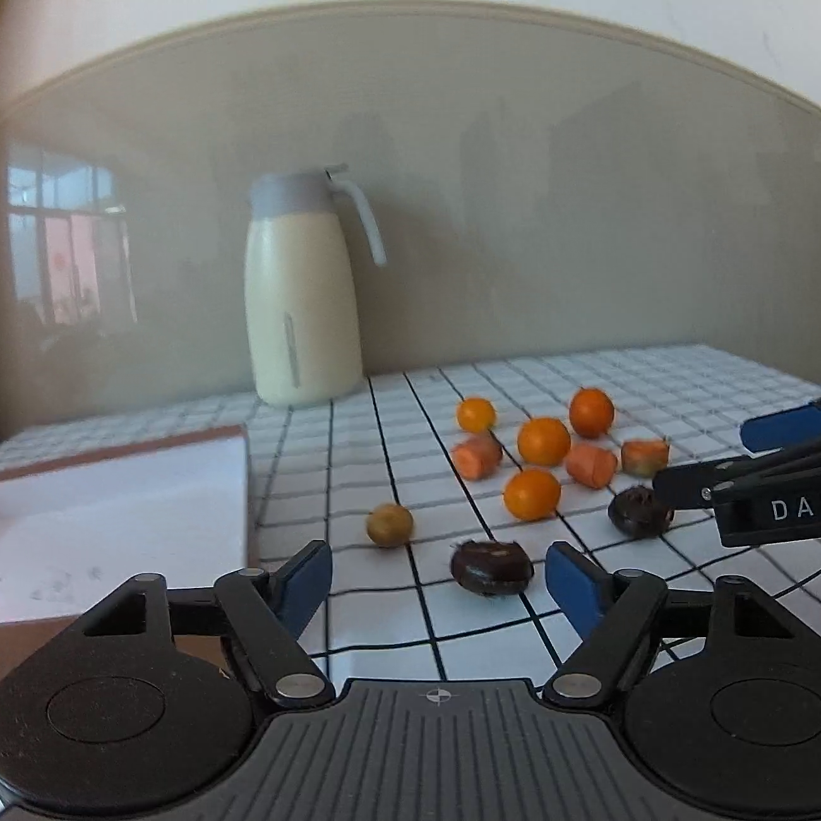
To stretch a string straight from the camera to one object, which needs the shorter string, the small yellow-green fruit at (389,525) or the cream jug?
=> the small yellow-green fruit
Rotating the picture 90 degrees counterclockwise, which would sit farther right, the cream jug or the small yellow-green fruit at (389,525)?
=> the small yellow-green fruit
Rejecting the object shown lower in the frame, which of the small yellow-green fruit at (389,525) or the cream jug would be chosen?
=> the cream jug
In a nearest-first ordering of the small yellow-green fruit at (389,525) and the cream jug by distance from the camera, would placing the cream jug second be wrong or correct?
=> correct
